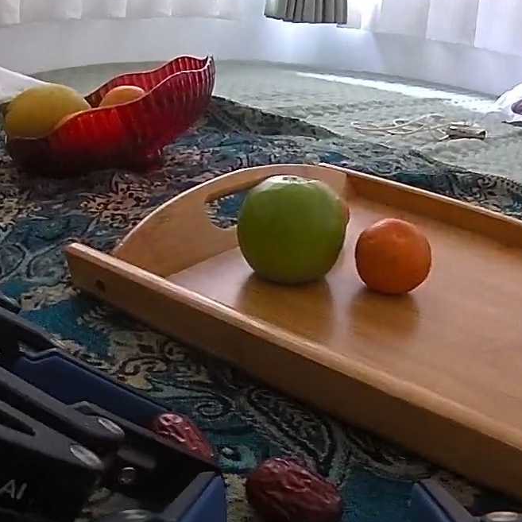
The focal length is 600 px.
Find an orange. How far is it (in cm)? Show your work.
Location: (392, 251)
Edge pixels: (355, 256), (431, 256)
Span in pixels = 431 - 355 = 76 px
True span ~ 3.8 cm
Distance from the camera = focal length * true span / span in pixels = 600 * 3.8 / 76 = 30.0 cm
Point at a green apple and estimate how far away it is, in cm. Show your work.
Location: (291, 226)
Edge pixels: (282, 284), (299, 176)
Span in pixels = sqrt((299 - 282)**2 + (284 - 176)**2) = 109 px
True span ~ 5.5 cm
Distance from the camera = focal length * true span / span in pixels = 600 * 5.5 / 109 = 30.3 cm
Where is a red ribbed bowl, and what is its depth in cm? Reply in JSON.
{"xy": [128, 136], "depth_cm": 44.5}
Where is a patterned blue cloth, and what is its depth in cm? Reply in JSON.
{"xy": [13, 226], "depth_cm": 37.0}
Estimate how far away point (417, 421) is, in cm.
20.3
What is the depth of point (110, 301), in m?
0.274
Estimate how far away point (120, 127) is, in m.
0.433
